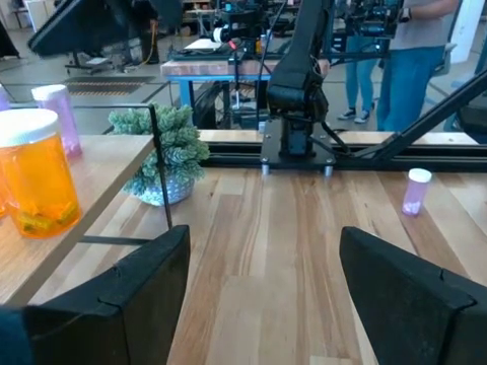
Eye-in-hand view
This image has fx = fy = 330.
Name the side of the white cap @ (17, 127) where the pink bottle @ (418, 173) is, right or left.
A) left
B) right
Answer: B
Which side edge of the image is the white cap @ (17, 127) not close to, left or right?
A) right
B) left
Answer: A
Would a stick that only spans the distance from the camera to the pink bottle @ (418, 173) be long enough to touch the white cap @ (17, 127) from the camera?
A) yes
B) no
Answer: A
